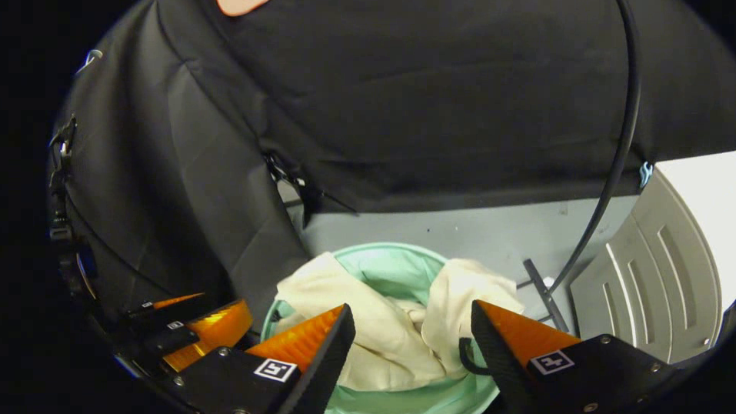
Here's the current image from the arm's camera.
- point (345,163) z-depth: 100.6 centimeters
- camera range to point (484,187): 99.8 centimeters
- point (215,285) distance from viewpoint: 76.0 centimeters
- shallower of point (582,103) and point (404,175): point (582,103)
